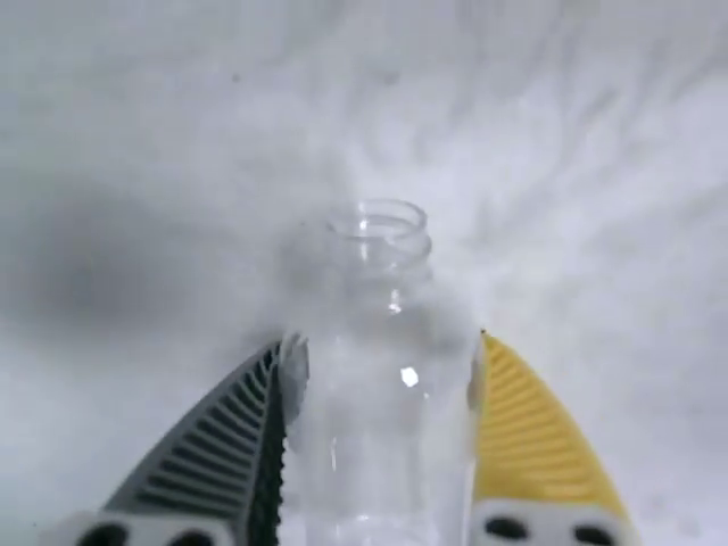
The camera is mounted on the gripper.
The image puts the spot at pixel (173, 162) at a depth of 4 in.
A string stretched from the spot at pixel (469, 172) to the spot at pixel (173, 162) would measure 3 in.
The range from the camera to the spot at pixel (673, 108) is 5 in.
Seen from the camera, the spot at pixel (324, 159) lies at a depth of 5 in.
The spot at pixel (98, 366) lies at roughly 5 in from the camera.
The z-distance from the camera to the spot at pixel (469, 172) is 5 in.
